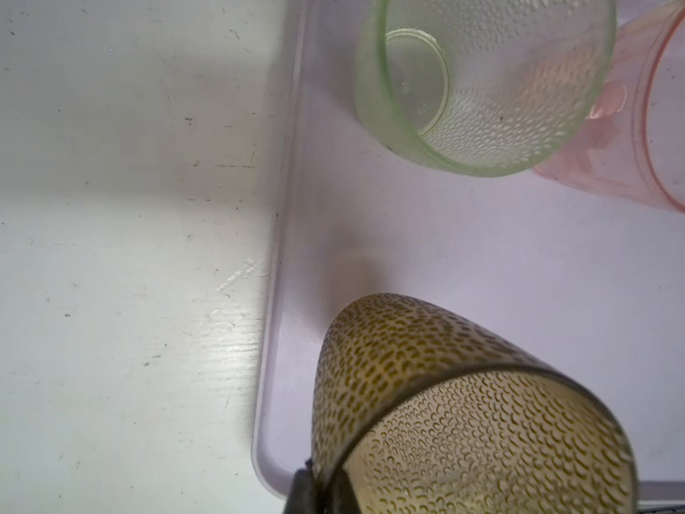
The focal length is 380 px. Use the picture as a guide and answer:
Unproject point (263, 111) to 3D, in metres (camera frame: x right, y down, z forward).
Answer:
(-0.038, -0.063, 0.179)

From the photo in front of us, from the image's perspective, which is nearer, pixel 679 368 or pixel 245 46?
pixel 245 46

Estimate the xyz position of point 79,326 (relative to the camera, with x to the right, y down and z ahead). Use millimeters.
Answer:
(-130, 32, 180)

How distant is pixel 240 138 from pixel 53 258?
0.336ft

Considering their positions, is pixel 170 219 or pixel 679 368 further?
pixel 679 368

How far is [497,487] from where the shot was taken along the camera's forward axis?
121mm

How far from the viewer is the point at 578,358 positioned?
0.24 m

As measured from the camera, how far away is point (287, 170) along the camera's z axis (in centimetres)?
18.2

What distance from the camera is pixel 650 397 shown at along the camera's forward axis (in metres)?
0.26

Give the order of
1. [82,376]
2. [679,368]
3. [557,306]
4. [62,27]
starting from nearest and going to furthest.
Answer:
[62,27]
[82,376]
[557,306]
[679,368]

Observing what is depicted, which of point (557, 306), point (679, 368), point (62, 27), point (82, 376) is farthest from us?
point (679, 368)

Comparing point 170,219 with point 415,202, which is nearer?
point 170,219

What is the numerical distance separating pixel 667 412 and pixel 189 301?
315 mm

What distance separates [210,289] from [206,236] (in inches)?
0.99

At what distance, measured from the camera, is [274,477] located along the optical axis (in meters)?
0.21

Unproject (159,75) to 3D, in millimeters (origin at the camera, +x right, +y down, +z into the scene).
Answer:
(-81, -75, 167)

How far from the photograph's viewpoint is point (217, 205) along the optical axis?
0.601 ft

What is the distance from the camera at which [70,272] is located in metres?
0.17

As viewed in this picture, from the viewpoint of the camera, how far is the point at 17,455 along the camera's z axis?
0.611 feet

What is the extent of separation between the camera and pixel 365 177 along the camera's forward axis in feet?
0.63

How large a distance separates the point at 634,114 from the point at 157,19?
185mm

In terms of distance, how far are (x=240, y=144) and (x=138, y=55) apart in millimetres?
54

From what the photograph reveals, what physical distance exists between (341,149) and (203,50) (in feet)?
0.24
